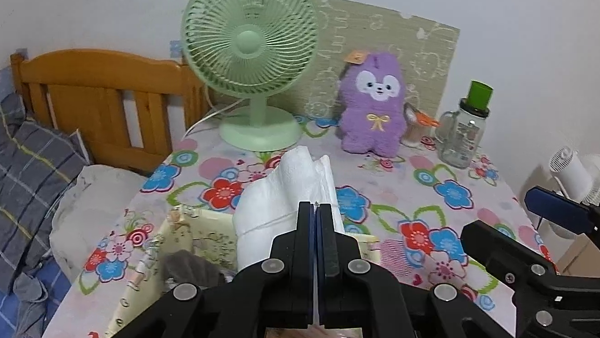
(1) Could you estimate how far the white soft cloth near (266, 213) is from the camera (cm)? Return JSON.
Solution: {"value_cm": 15.2}
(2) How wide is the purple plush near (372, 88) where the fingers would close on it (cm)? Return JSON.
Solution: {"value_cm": 11.9}
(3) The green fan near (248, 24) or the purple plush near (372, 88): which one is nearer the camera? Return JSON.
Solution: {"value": "green fan"}
